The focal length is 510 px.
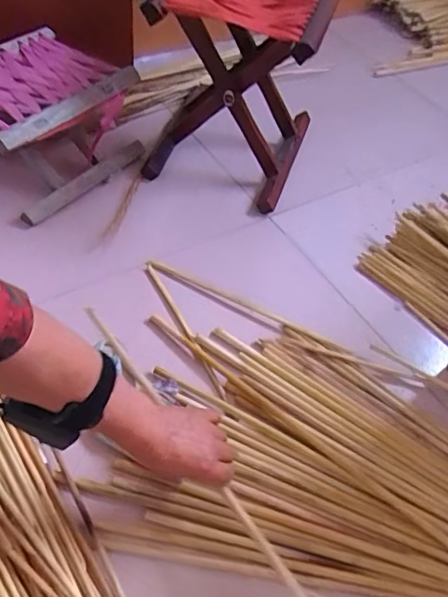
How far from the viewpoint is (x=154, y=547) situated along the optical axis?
0.551 meters

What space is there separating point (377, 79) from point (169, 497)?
3.557 feet

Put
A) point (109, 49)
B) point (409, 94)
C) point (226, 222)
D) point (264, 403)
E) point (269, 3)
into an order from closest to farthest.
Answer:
point (264, 403) → point (269, 3) → point (226, 222) → point (109, 49) → point (409, 94)

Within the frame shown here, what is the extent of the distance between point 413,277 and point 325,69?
675mm

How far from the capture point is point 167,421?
1.598 ft

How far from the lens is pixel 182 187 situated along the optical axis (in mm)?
957

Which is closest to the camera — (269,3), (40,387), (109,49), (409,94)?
(40,387)

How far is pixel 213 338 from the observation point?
73.6 cm

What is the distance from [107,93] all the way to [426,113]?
0.773 metres

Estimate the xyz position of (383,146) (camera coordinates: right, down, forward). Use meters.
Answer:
(0.389, -0.368, 1.270)

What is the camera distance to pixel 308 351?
2.383 feet

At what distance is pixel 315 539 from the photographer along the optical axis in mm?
568

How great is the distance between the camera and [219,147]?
3.311ft

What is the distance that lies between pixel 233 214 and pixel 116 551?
587mm

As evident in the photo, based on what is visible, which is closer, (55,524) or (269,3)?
(55,524)

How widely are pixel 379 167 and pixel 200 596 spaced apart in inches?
42.37

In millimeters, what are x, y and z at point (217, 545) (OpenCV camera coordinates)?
(-7, 280, 557)

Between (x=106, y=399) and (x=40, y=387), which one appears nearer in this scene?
(x=40, y=387)

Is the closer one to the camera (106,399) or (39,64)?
(106,399)

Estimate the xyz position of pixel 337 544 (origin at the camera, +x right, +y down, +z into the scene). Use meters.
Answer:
(0.128, 0.281, 0.565)

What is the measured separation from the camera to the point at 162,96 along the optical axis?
1050mm

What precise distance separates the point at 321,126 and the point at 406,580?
41.01 inches

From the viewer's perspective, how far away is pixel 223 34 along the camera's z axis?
1.054 meters
